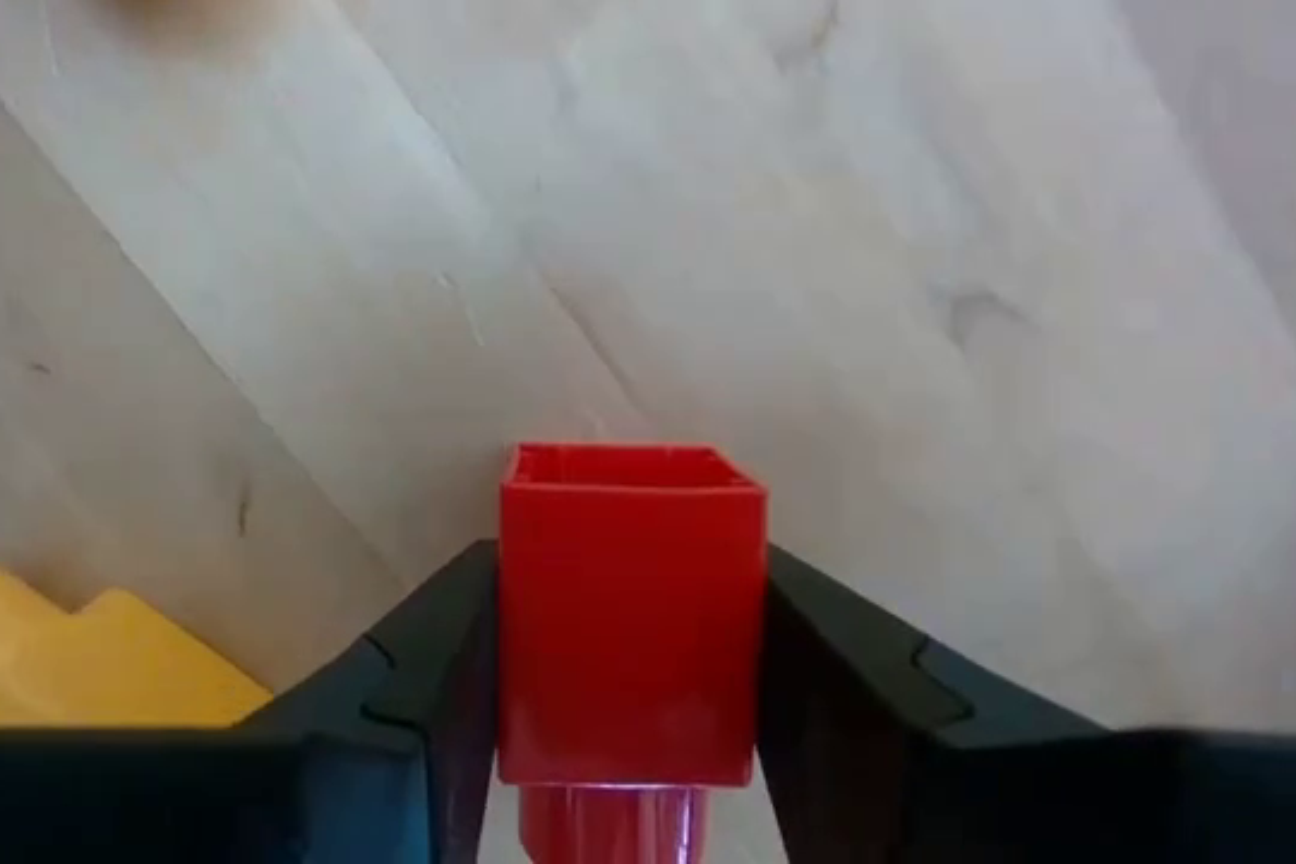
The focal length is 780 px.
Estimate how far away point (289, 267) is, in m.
0.117
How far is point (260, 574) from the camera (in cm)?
12.3
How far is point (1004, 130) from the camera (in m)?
0.119
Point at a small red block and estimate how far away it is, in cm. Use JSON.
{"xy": [634, 517], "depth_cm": 8.8}
